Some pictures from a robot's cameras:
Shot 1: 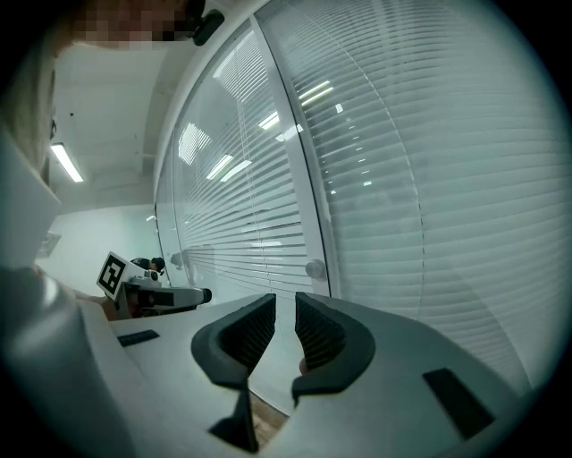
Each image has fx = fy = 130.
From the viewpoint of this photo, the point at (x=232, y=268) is 455 mm away.
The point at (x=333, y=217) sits 235 mm from the camera.
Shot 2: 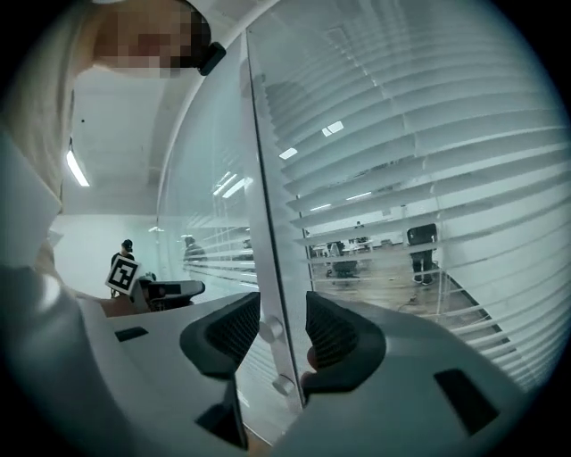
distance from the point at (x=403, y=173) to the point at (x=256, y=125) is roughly 196 mm
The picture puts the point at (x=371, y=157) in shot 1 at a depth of 185 mm.
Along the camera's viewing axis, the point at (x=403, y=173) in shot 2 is 84 mm out.
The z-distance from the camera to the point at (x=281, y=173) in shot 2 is 157 mm.
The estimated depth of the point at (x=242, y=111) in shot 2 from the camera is 184 mm.
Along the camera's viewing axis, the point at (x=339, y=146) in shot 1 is 212 mm out.
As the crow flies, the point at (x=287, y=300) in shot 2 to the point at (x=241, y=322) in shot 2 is 72 mm.
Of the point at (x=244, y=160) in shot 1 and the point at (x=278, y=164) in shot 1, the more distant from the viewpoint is the point at (x=244, y=160) in shot 1.
